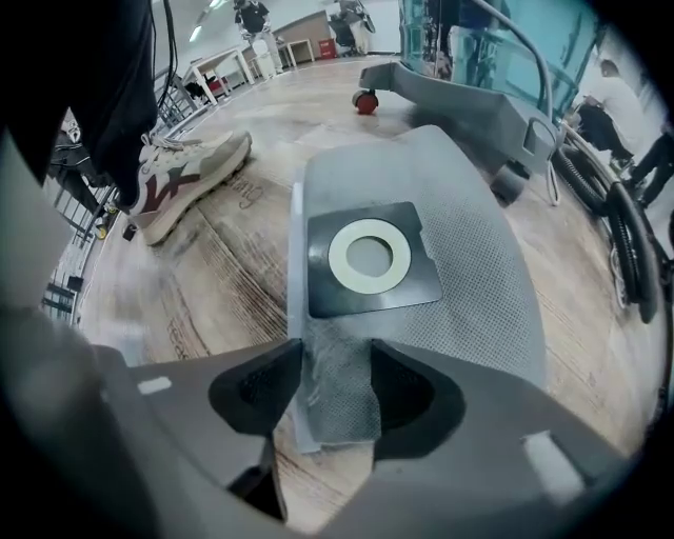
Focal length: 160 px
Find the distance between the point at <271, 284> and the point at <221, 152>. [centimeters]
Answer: 25.4
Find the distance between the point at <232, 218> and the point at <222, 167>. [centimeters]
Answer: 11.5
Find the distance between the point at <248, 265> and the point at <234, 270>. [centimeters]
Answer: 2.1
